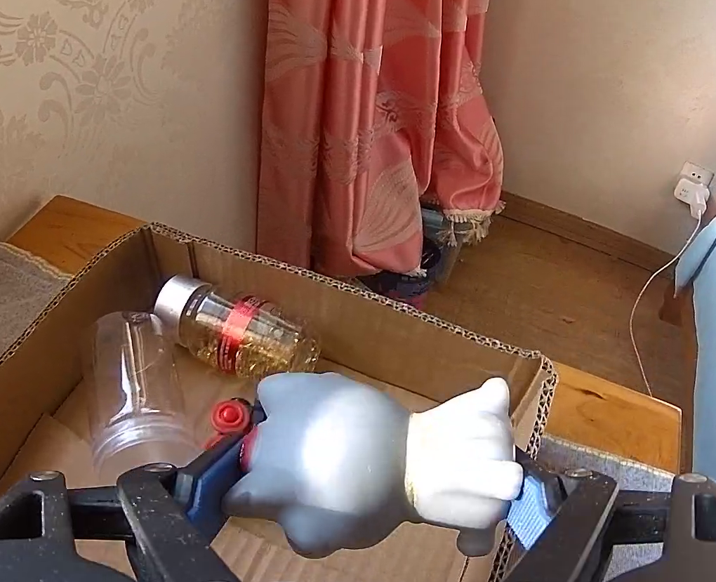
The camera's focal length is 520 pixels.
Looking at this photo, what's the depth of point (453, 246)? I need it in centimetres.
111.9

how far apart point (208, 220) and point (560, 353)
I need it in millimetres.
774

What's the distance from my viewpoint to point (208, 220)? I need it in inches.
31.2

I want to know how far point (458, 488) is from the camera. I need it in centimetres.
11.2

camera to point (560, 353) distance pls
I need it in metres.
1.079

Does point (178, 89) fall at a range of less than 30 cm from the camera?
No

